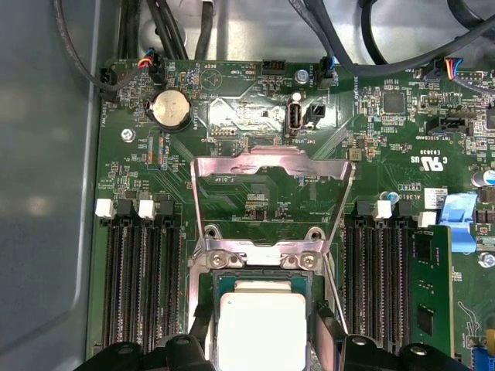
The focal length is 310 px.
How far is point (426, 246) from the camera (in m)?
0.145
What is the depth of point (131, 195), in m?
0.164
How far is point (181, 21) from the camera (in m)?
0.191
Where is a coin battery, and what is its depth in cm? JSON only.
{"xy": [168, 106], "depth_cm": 16.2}
